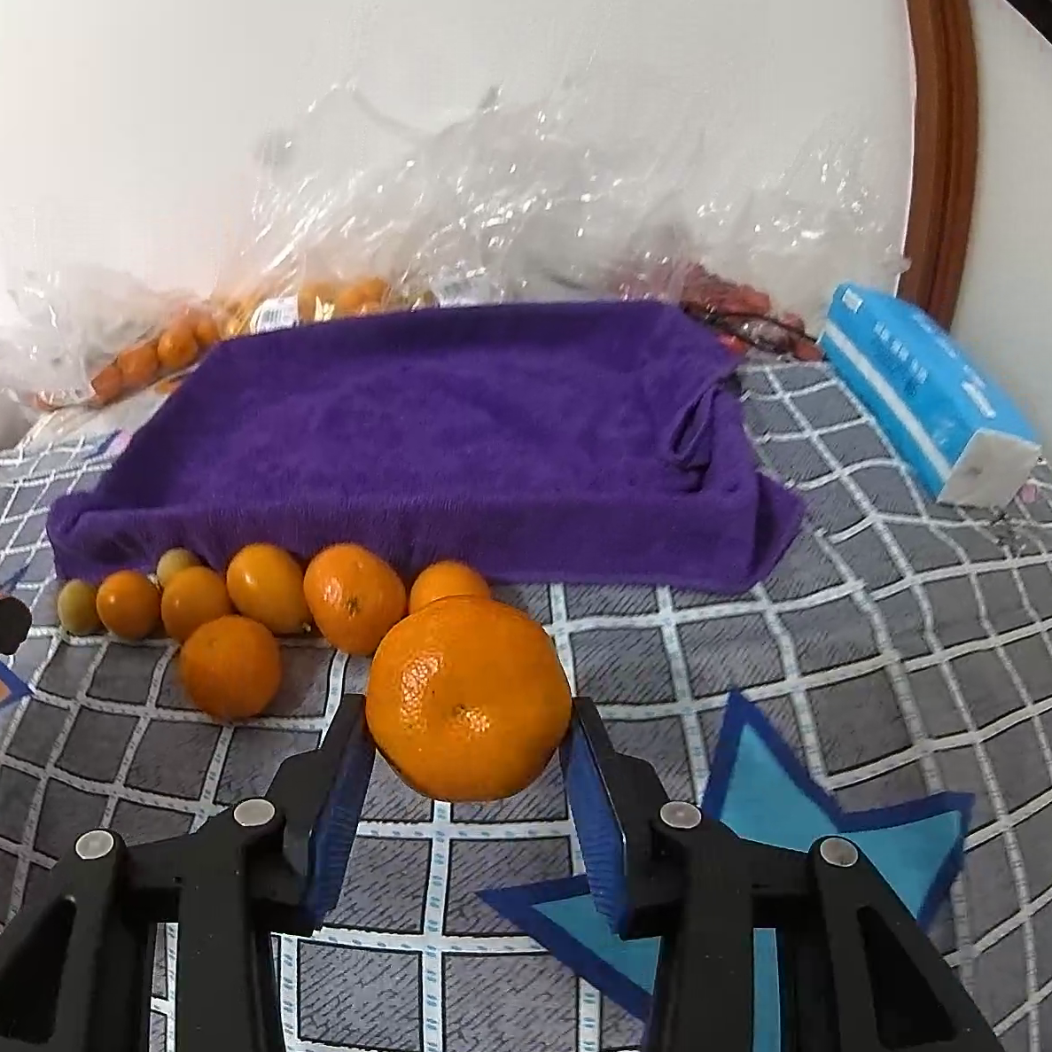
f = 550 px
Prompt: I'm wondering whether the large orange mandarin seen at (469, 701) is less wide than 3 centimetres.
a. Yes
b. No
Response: b.

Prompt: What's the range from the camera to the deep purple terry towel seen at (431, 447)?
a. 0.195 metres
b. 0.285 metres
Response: b.

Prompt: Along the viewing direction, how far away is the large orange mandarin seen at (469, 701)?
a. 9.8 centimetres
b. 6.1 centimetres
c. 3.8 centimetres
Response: a.

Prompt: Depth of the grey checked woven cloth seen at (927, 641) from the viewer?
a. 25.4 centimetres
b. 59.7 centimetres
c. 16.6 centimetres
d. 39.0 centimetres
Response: c.

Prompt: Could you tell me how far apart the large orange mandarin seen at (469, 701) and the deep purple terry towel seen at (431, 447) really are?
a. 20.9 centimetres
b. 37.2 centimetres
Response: a.

